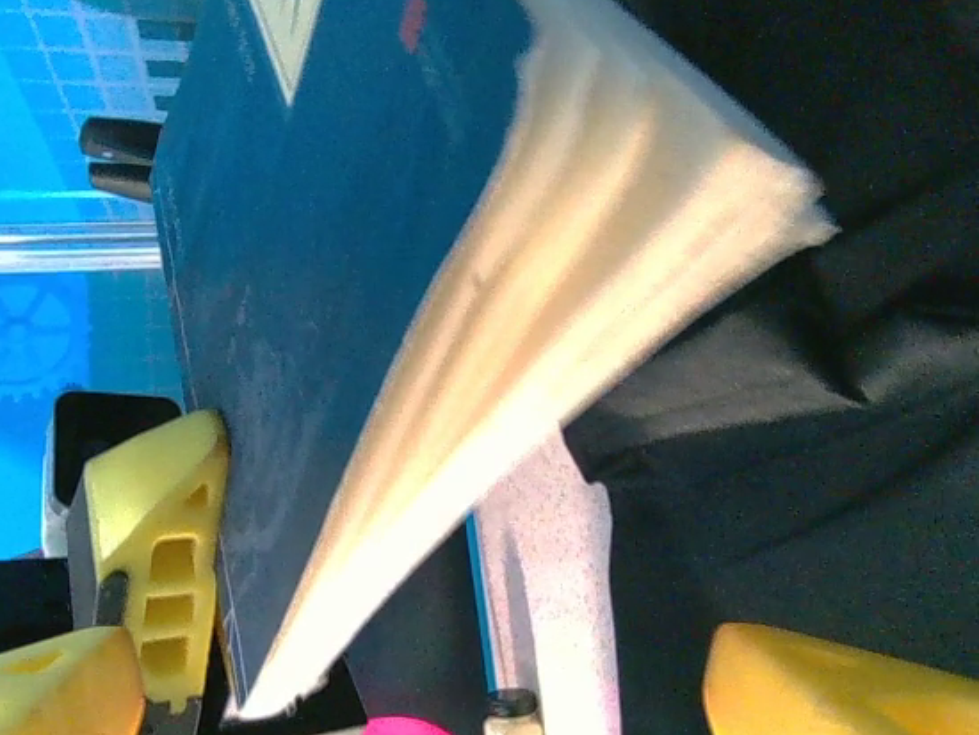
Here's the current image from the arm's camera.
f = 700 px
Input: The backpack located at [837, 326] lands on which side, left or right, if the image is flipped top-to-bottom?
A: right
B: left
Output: A: right
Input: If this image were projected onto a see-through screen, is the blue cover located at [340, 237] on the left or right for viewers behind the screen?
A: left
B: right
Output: B: right
